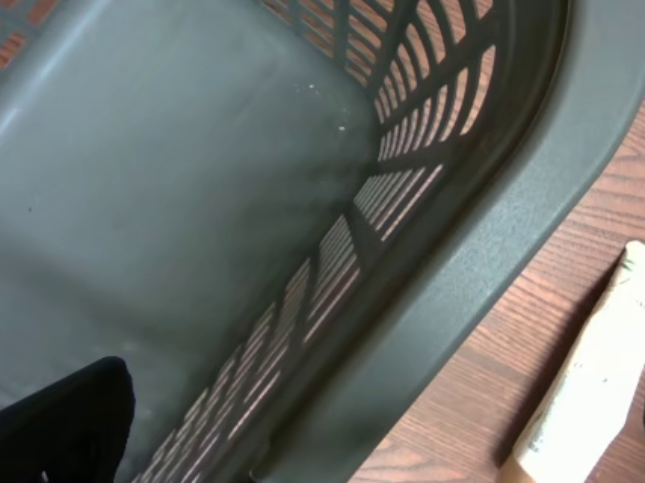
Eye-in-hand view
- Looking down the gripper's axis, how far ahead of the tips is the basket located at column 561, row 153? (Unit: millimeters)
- Approx. 14 mm.
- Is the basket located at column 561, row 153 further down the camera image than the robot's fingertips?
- No.
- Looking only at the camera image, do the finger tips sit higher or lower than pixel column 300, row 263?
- Lower.
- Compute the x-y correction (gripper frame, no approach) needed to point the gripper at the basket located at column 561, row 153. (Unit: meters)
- Right: 0.033 m, up: 0.043 m.
